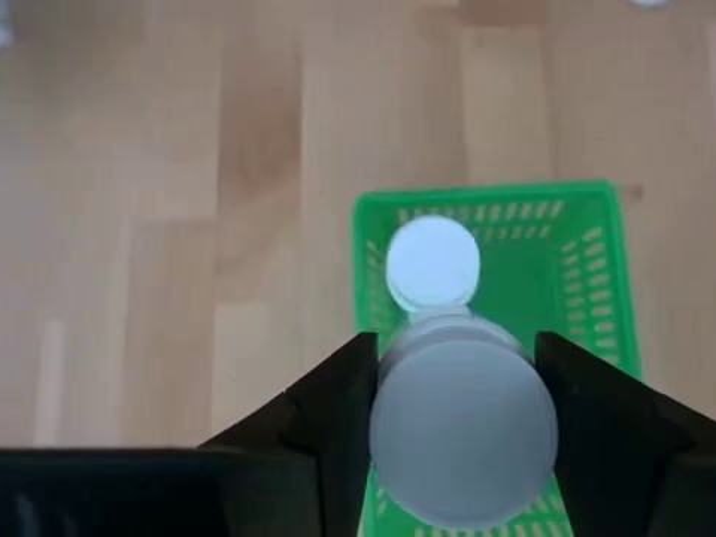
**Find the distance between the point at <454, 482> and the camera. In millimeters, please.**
87 millimetres

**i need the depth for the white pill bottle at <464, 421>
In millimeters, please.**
88 millimetres

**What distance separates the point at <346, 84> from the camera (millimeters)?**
283 millimetres

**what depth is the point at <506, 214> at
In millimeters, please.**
212 millimetres

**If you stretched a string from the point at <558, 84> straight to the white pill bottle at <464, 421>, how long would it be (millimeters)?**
240 millimetres

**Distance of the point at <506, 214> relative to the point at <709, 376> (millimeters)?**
136 millimetres

